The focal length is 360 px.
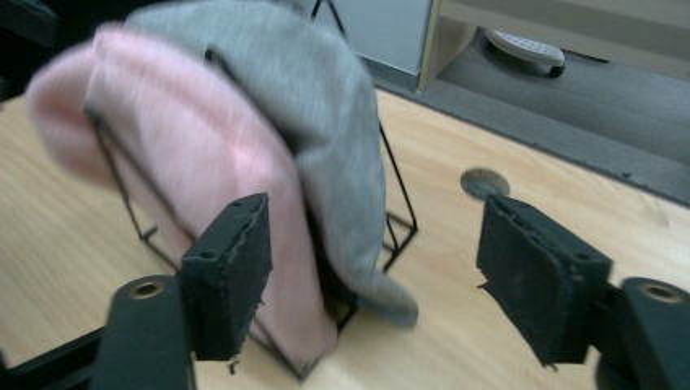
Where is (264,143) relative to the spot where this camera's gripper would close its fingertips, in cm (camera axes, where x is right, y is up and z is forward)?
(-4.4, 2.9, 4.3)

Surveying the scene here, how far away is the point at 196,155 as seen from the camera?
0.146 meters

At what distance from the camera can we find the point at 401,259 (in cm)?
29.9

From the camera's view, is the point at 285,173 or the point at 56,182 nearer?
the point at 285,173

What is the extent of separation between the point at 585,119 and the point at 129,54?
64.16 inches

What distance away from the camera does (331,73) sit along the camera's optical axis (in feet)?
0.568

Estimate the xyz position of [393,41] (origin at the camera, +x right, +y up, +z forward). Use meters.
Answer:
(0.197, 0.622, 1.430)

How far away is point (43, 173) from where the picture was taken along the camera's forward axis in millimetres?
367

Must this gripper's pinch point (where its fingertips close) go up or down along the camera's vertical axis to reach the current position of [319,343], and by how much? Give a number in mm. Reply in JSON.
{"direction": "down", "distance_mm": 92}

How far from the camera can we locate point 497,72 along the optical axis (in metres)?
1.610

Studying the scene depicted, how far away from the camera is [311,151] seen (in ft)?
0.559

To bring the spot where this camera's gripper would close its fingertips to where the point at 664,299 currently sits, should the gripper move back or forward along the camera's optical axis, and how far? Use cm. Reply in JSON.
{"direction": "back", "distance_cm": 5.3}

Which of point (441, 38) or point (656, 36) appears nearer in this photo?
point (656, 36)

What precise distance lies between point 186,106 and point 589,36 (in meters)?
1.303

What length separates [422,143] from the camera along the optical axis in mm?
399

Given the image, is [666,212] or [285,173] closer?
[285,173]

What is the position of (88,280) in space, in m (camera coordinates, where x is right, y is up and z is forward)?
(-0.208, -0.070, 0.286)

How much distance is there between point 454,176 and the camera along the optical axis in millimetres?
365

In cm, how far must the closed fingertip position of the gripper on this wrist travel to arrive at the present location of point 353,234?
7.8

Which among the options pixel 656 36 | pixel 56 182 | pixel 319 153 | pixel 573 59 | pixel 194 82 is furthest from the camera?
pixel 573 59

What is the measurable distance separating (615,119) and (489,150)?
1363 millimetres

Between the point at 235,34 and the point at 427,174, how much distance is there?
0.815ft

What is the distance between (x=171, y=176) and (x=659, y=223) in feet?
1.337

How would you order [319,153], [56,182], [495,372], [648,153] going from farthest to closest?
[648,153] > [56,182] > [495,372] > [319,153]

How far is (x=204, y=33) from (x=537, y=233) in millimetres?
165

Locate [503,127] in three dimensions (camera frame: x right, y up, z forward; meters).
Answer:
(0.608, 0.257, 1.346)

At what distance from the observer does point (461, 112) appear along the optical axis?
1409mm
